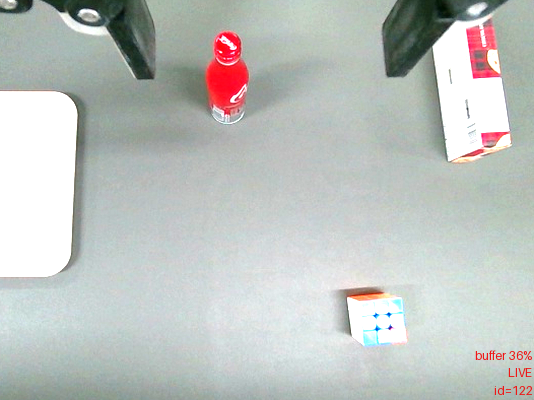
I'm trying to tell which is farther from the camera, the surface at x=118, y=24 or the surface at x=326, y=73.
surface at x=326, y=73
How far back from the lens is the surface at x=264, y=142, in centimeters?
58.1
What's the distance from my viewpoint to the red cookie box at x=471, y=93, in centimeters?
54.1
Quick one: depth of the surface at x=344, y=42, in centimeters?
61.2
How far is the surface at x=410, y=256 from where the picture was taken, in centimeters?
57.9
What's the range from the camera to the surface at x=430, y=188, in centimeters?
59.4
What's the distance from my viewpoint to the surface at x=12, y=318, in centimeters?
52.0
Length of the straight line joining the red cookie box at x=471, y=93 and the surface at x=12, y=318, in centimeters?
69.5
